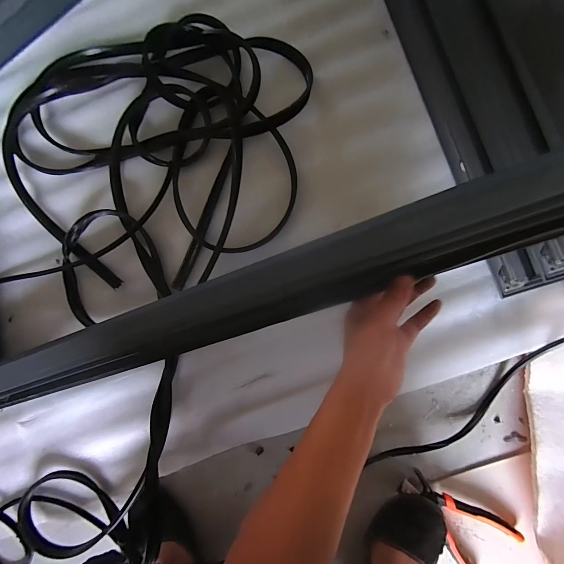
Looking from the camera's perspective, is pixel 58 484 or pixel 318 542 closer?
pixel 318 542

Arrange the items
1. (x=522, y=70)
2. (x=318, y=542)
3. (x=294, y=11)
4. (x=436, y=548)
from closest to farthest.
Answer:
(x=318, y=542) < (x=522, y=70) < (x=436, y=548) < (x=294, y=11)

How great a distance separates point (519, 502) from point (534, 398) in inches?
5.92

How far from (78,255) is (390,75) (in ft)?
1.936

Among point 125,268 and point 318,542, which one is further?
point 125,268

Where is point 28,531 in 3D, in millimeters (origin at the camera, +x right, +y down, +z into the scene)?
(-412, 405, 503)

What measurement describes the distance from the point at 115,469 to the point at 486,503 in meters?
0.582

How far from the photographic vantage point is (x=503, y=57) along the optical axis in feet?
1.259

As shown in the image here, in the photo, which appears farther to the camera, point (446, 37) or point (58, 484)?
point (58, 484)

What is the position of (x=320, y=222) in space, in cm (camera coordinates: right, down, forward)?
(6.0, -9.4, 49.8)

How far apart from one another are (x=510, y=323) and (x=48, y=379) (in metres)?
0.672

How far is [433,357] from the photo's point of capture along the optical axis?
0.485 meters

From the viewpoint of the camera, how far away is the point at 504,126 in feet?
1.330

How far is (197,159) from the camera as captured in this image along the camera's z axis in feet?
1.768

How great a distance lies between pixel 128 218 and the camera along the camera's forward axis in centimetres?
51.5

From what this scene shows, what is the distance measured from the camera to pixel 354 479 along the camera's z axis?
285 millimetres

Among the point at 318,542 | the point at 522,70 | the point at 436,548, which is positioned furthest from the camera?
the point at 436,548

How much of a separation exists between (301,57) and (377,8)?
0.507 feet

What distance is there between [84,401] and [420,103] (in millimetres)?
716

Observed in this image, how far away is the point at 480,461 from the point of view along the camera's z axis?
46.9 cm

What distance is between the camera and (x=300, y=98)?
1.637ft

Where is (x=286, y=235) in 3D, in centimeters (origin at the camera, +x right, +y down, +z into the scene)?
(0.7, -7.3, 50.2)

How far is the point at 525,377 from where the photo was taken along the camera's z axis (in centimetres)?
46.4
